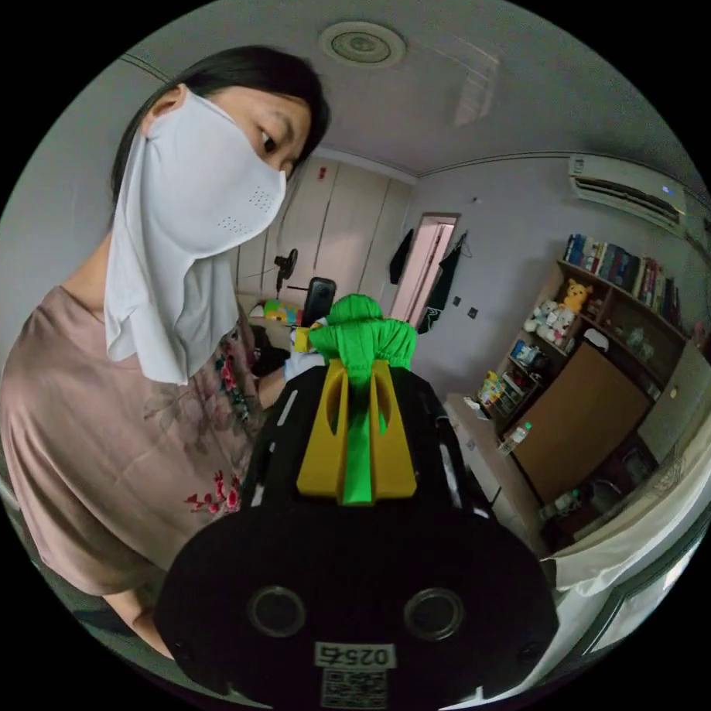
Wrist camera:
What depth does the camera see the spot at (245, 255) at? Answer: 312.1 cm
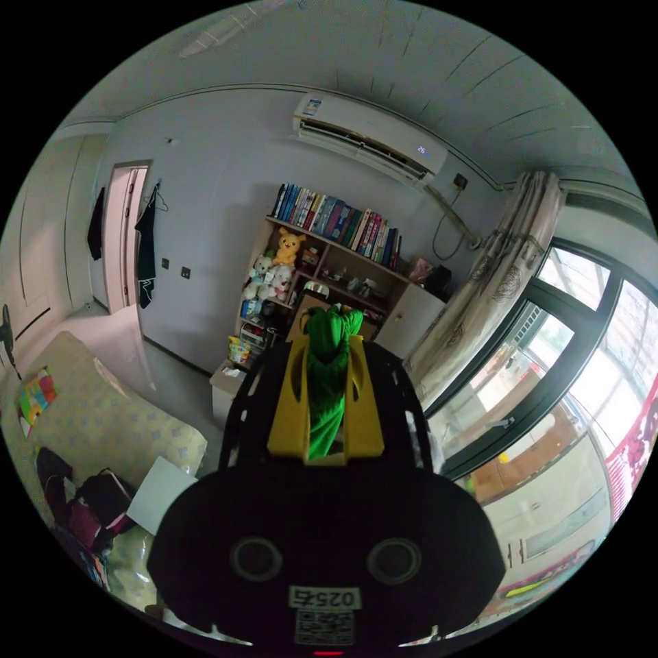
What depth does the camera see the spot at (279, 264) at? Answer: 116.8 cm
